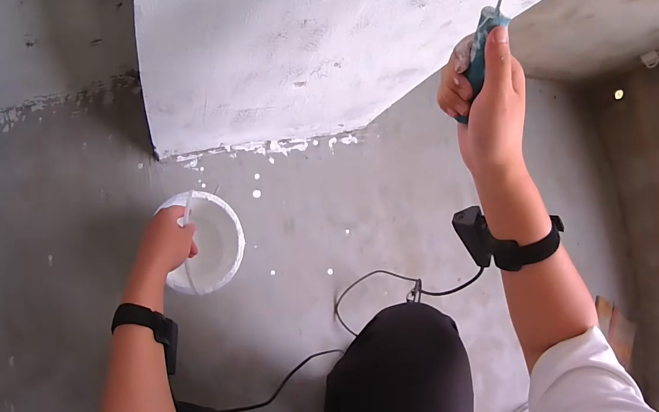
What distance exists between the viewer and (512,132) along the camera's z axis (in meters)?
0.265

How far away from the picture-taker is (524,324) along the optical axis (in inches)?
13.41

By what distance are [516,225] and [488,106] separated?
11.8cm

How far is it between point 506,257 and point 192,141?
588 mm

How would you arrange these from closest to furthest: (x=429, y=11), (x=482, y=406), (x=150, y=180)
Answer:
(x=429, y=11)
(x=150, y=180)
(x=482, y=406)

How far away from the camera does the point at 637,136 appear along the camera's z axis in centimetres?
119.1

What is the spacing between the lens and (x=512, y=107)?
25.0 cm

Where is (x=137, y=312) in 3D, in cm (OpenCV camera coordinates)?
(-21.2, 10.8, 33.4)

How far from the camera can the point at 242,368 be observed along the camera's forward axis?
68.7cm

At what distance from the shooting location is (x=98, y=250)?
640 millimetres

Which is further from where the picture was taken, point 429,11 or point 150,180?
point 150,180

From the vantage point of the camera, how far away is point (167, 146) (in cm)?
65.0

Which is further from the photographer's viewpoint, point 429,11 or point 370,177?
point 370,177

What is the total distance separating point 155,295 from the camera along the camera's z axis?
0.361 meters

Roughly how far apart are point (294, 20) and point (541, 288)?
1.325 ft

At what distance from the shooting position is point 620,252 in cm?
129.5

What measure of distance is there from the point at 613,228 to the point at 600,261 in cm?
26.1

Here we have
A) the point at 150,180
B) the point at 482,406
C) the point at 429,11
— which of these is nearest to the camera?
the point at 429,11

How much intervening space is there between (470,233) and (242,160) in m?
0.563

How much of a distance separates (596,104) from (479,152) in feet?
5.456

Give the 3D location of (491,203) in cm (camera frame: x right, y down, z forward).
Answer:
(14.9, -0.3, 31.1)

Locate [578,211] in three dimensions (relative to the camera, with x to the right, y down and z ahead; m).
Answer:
(0.972, 0.021, 1.175)
